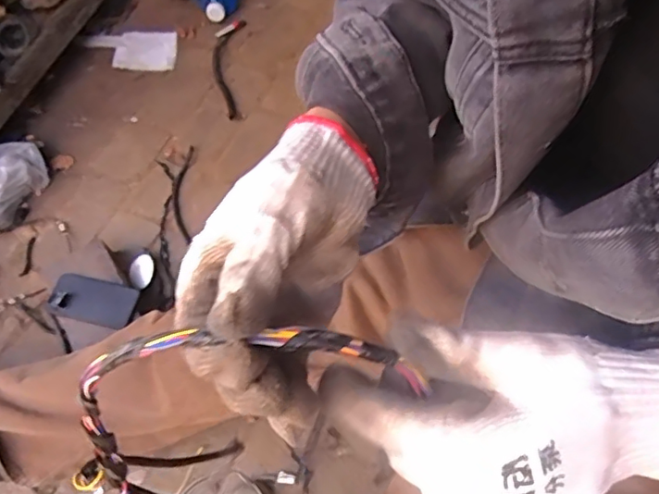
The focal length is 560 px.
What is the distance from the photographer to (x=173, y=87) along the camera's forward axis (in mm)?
1281

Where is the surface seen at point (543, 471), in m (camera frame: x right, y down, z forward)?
(0.082, 0.086, 0.212)

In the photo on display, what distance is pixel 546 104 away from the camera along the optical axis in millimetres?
250

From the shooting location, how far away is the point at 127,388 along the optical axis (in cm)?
69.7

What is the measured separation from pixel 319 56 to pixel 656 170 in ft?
0.766

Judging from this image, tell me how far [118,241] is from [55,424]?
0.377m

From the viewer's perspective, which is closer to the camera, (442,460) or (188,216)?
(442,460)

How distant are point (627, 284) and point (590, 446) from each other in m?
0.067

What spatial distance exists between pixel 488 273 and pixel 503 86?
0.220m

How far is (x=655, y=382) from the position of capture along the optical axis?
0.774ft

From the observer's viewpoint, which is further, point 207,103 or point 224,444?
point 207,103

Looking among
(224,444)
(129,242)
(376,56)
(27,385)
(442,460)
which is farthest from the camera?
(129,242)

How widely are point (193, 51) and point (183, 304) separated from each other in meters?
1.199

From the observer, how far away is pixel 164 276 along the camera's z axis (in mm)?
1037

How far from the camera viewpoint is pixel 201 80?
4.204 feet

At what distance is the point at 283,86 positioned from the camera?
49.39 inches

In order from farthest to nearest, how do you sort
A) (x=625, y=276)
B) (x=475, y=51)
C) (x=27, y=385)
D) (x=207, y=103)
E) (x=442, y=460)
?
(x=207, y=103), (x=27, y=385), (x=475, y=51), (x=442, y=460), (x=625, y=276)

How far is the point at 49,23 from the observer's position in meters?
1.195

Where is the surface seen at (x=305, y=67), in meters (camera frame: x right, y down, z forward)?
(-0.016, -0.120, 0.371)

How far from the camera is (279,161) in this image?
27.7 cm

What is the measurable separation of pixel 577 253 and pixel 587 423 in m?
0.068

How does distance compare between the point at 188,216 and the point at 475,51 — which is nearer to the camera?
the point at 475,51

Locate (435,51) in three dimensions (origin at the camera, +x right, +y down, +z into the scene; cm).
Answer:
(7.1, -13.2, 37.5)
